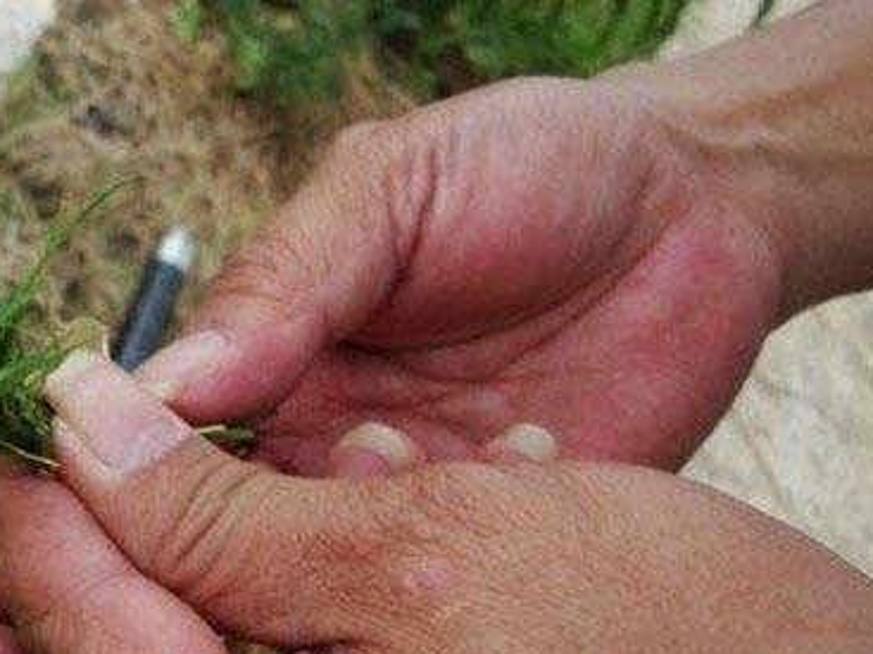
What's the grasp width for the black cylindrical object seen at (155, 298)? (Unit: inches) Number only. 0.3
